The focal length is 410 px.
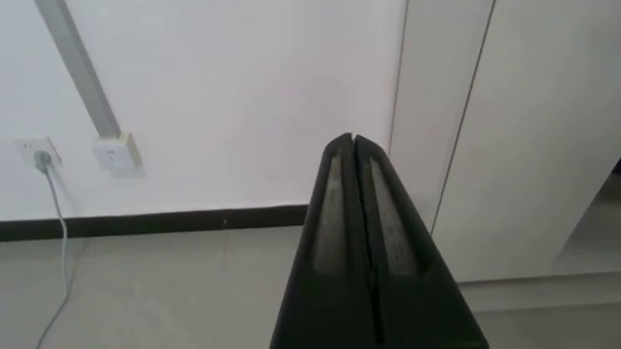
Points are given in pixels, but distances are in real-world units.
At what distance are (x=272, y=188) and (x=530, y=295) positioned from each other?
26.08 inches

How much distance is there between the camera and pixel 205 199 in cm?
101.2

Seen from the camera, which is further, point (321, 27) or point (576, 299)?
point (576, 299)

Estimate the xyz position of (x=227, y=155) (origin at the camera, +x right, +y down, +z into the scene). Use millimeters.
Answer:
(-189, -43, 926)

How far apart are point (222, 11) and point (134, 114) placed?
288mm

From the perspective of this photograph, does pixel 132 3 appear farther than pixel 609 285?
No

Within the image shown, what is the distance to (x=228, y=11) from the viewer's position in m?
0.725

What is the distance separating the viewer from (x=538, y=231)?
2.408 feet

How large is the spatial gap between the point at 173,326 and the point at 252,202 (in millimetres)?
332

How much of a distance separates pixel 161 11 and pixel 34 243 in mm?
720

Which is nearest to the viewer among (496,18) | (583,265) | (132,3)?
(496,18)

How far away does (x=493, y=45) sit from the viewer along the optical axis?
46.5 cm

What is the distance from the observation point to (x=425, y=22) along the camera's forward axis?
633 mm

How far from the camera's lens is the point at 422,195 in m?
0.707

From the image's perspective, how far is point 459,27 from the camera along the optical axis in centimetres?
50.9

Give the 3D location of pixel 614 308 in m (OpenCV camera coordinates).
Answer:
(0.726, 0.320, 0.963)

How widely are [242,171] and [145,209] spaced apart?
0.272m

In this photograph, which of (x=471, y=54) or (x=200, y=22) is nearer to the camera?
(x=471, y=54)

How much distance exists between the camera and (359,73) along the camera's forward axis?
32.12 inches

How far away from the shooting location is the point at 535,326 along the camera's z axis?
935mm

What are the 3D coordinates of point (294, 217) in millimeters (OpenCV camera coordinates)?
(-45, 110, 1060)

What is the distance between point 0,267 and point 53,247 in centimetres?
12.1

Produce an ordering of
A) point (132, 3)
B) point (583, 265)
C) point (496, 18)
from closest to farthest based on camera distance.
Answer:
point (496, 18) < point (132, 3) < point (583, 265)
